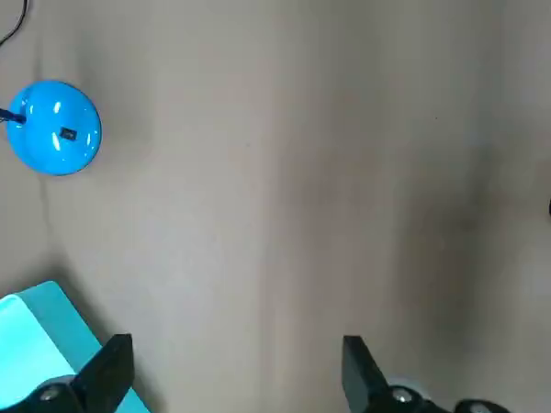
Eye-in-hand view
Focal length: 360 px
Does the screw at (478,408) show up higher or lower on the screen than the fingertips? The screw at (478,408) is lower in the frame.
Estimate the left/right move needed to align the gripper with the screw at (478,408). I'd say 6.5 cm to the right.
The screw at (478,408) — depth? I'd estimate 8.9 cm.
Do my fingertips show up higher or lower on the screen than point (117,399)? The fingertips are higher in the image.
